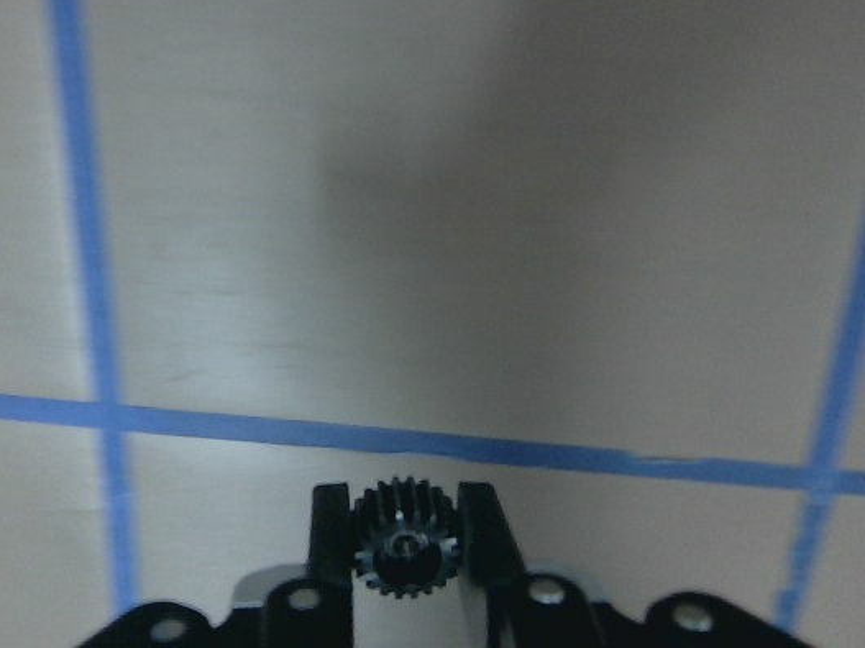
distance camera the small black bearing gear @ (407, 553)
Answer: 136 mm
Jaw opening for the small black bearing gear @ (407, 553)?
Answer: 18 mm
